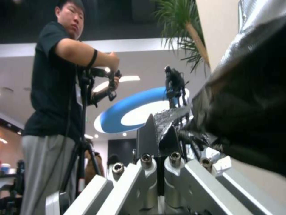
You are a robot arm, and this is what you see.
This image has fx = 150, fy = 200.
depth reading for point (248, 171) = 51.9cm.
